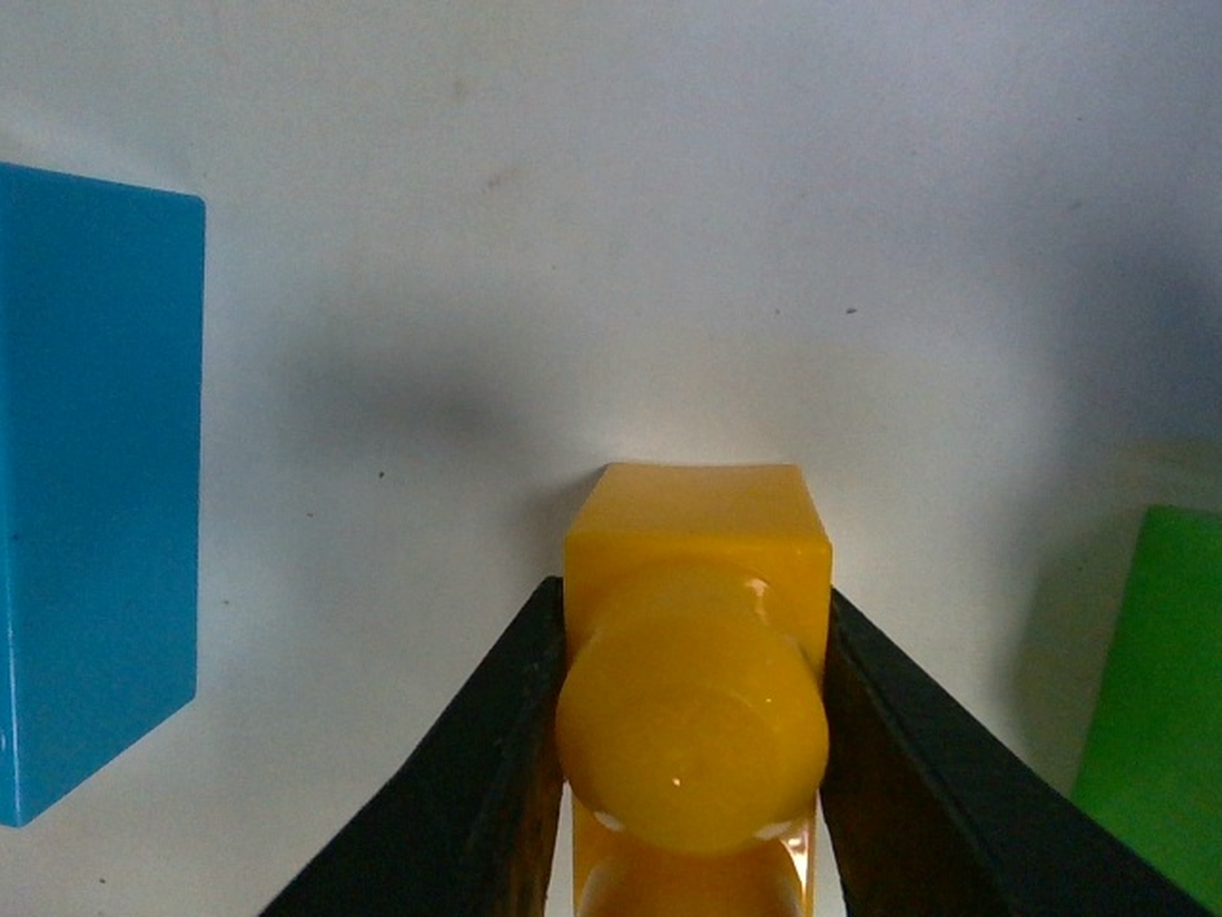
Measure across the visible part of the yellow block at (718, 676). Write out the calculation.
Physical size ≈ 2.5 cm
Edge pixels: (569, 673), (819, 679)
Size in the image = √((819 - 569)² + (679 - 673)²) = 250 px
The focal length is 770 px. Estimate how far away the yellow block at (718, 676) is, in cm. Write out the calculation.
Distance = focal length × physical size / size in the image = 770 × 2.5 / 250 = 7.7 cm
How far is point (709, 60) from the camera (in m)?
0.111
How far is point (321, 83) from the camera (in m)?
0.120
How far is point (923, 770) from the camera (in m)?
0.068
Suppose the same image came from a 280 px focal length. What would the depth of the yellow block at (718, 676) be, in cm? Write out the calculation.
Distance = focal length × physical size / size in the image = 280 × 2.5 / 250 = 2.8 cm
